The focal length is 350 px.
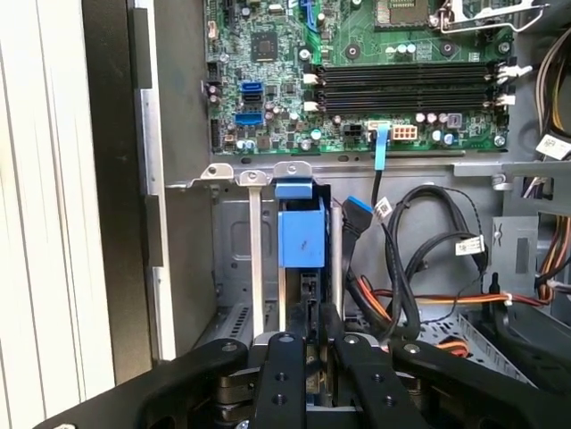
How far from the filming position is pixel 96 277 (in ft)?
1.137

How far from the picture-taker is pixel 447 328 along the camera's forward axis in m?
0.304

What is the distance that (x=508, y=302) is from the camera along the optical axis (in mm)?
257

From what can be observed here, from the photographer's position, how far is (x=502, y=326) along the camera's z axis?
26.0cm

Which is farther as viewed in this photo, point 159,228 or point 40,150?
point 40,150

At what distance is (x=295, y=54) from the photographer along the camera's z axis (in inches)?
11.39

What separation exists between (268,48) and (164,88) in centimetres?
15.3

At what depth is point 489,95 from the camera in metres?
0.276

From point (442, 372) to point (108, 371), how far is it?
0.366 metres

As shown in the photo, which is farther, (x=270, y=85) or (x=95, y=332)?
(x=95, y=332)

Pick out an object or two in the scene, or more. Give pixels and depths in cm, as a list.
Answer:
- motherboard (357, 89): 28.6 cm
- disk (301, 234): 16.4 cm

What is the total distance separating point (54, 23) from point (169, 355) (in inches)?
12.85

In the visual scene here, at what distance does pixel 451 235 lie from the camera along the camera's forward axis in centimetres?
28.6

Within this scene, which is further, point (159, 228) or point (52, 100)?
point (52, 100)

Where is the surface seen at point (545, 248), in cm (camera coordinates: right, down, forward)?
(21.8, 2.5, 29.4)

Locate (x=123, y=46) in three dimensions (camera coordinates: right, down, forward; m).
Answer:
(-0.066, -0.070, 0.142)

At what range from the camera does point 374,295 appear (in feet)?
0.995

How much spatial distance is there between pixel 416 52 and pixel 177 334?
27.1 centimetres
